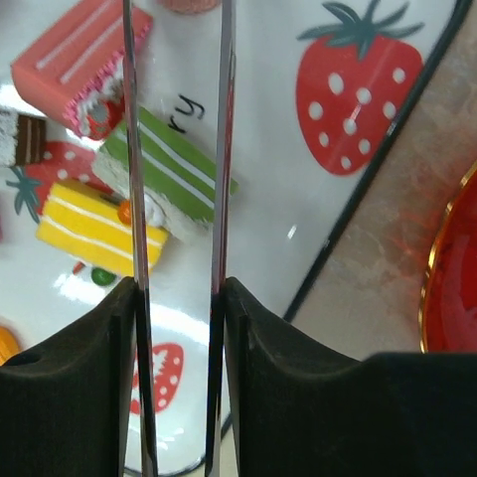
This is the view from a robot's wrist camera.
Input: If the yellow cake near (80, 223) stays put and the metal tweezers near (229, 20) is nudged sideways toward it, is the metal tweezers near (229, 20) nudged left or right?
Output: Left
Input: Of the yellow cake near (80, 223) and the metal tweezers near (229, 20), how many sit further left in the photo than the metal tweezers near (229, 20): one or none?
Output: One
